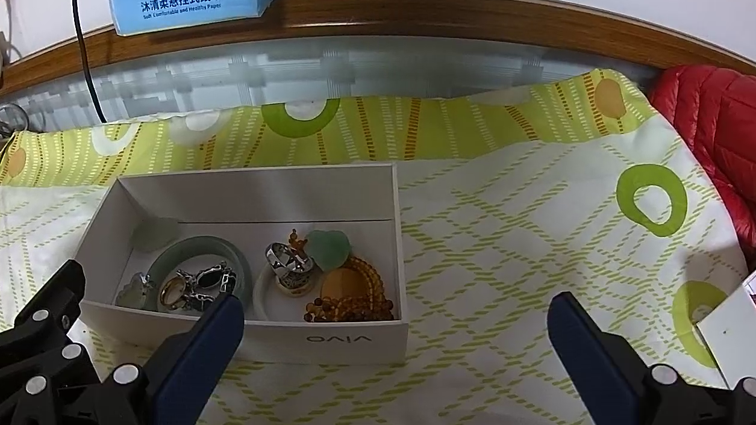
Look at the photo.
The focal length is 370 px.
how wide the green pendant is?
[a] 12mm
[b] 25mm
[b]
Compute the depth of the green pendant in camera coordinates.
[a] 196mm
[b] 119mm
[a]
depth from camera for the white open box
[a] 73mm
[b] 143mm
[b]
